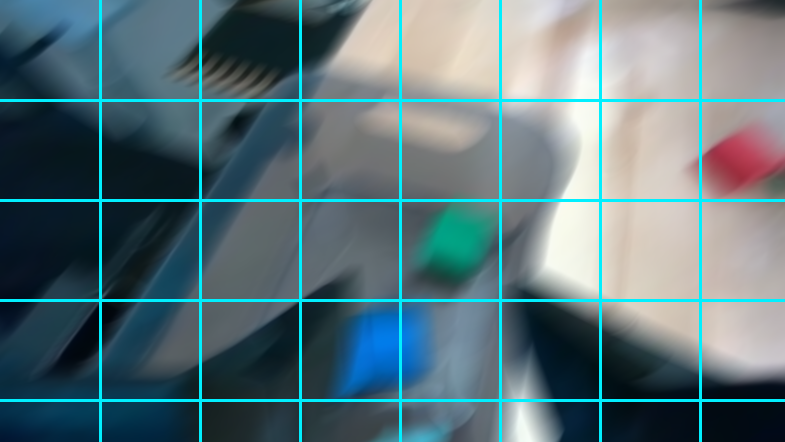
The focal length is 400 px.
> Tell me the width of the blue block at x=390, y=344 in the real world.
approximately 30 mm
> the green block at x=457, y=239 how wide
approximately 29 mm
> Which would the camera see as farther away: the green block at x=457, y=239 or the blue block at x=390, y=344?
the green block
